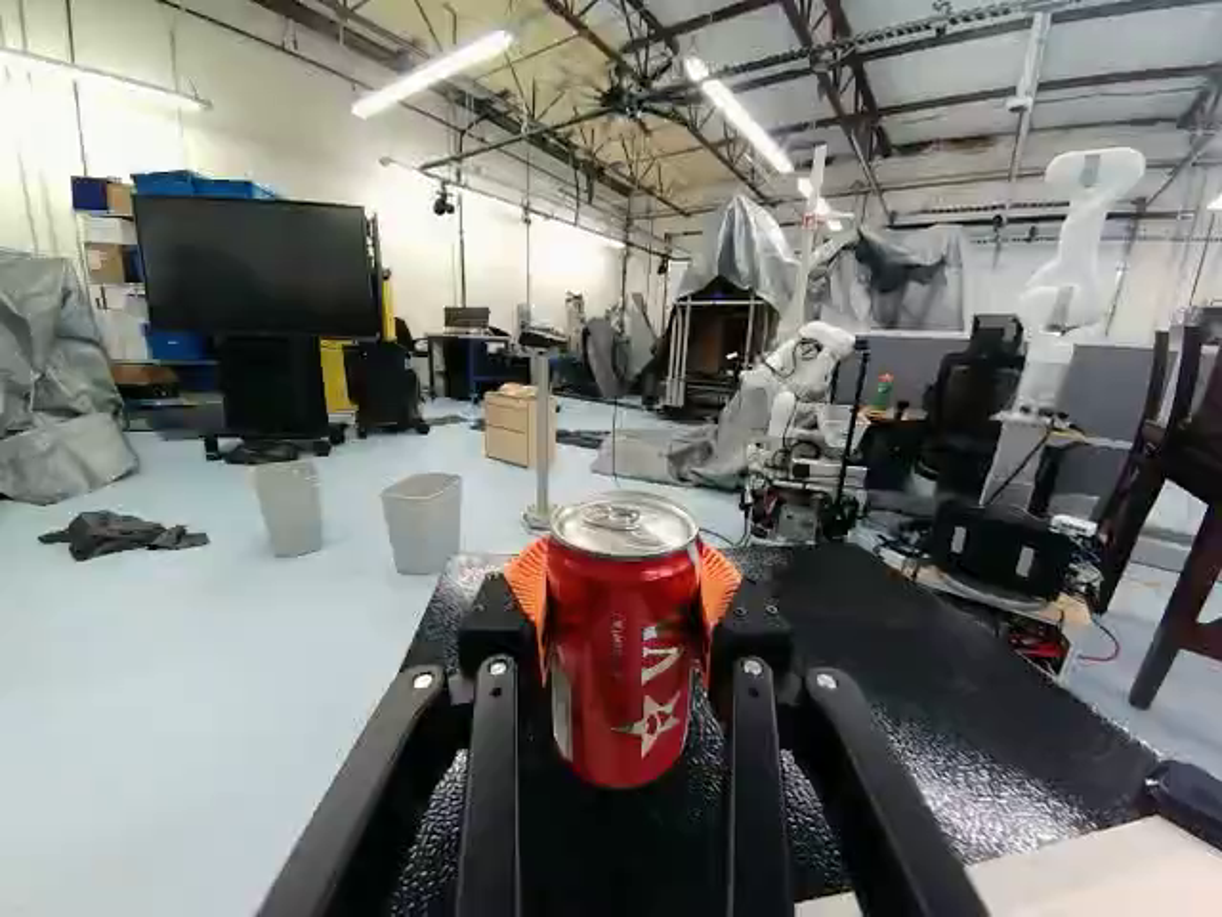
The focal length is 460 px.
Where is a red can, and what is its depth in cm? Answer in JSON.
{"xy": [617, 688], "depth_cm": 16.4}
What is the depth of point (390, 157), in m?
5.60
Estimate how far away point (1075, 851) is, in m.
0.21
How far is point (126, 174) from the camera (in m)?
4.03
